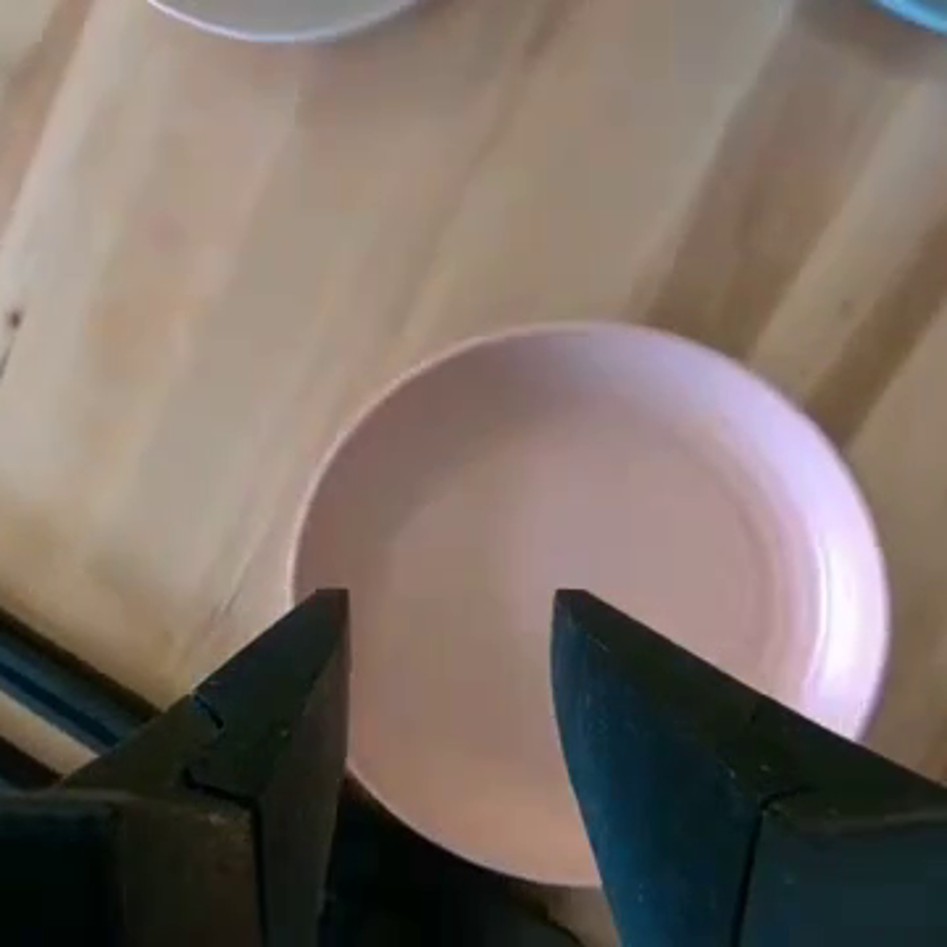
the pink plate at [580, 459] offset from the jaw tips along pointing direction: 19.0 centimeters
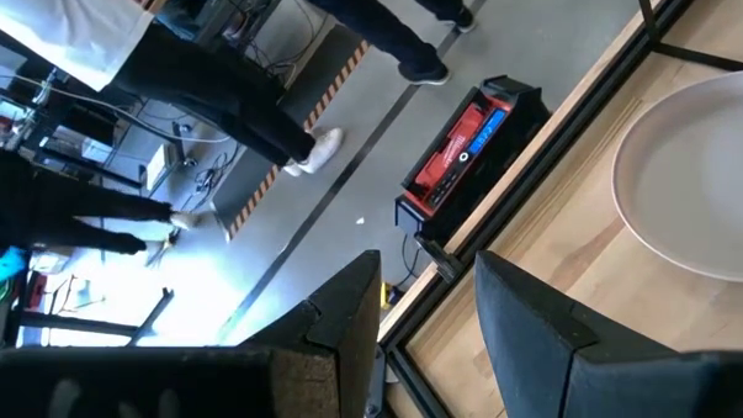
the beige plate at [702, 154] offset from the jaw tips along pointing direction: 25.6 centimeters
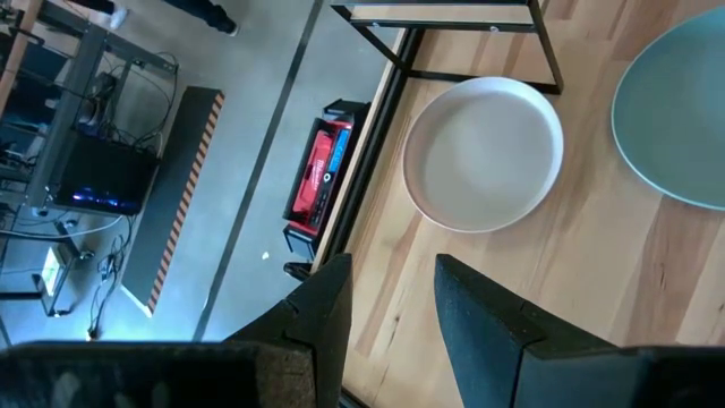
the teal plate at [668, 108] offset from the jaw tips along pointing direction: 26.0 centimeters
